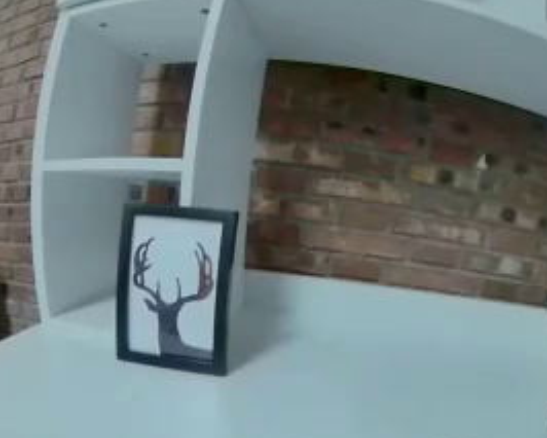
depth from camera for pixel (488, 280)
A) 0.30 m
B) 0.59 m
B

Please report the distance between the lens and pixel (420, 315).
A) 0.25 m
B) 0.55 m
C) 1.17 m
D) 0.12 m
B

What's the range from the camera to pixel (537, 260)?
A) 1.22 m
B) 0.26 m
C) 0.56 m
C

